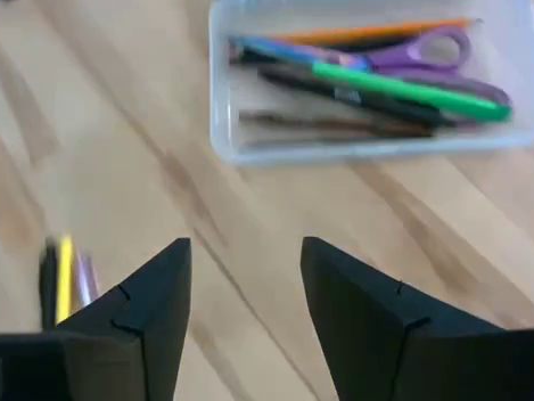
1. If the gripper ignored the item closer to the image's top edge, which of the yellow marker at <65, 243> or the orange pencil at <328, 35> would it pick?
the yellow marker
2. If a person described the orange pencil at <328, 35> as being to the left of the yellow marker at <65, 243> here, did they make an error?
yes
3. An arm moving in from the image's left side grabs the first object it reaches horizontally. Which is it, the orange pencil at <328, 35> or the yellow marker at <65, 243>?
the yellow marker
